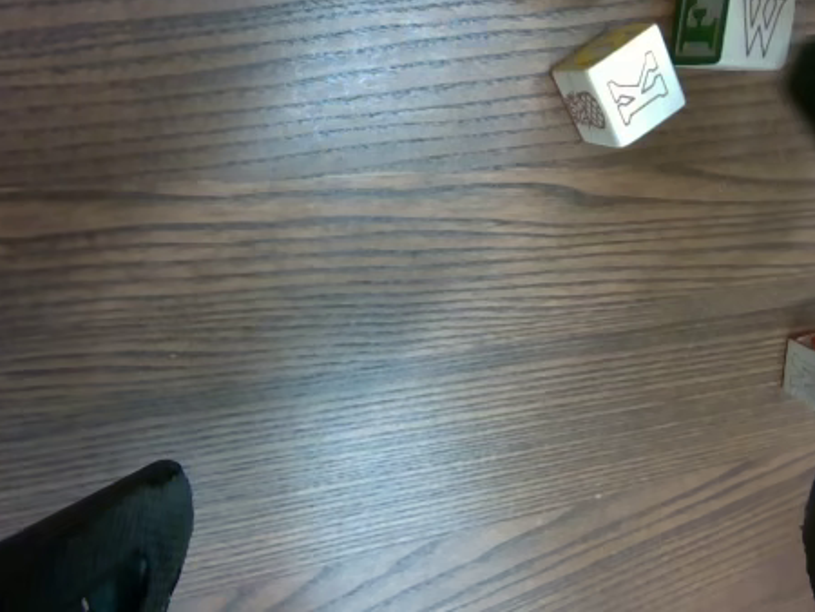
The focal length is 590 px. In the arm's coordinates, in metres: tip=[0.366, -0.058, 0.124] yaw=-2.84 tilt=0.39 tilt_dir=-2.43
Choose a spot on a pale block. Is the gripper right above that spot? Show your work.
Pale block: at (734, 8)
Going straight down, the gripper lands at: (358, 276)
Gap right in the picture ≈ 0.128 m
Gap up in the picture ≈ 0.093 m
Picture right, in the arm's axes = (cos(yaw), sin(yaw)) = (cos(-2.84), sin(-2.84)) = (-0.955, -0.297)
Picture up, in the arm's axes = (-sin(yaw), cos(yaw)) = (0.297, -0.955)
Move = gap right × picture right + gap up × picture up = 0.128 × (-0.955, -0.297) + 0.093 × (0.297, -0.955) = (-0.095, -0.127) m
New position = tip + move = (0.366, -0.058) + (-0.095, -0.127) = (0.271, -0.185) m
Distance to move = √((-0.095)² + (-0.127)²) = 0.159 m
Lined up (within 0.02 m)? 0.159 ≥ 0.02, so no
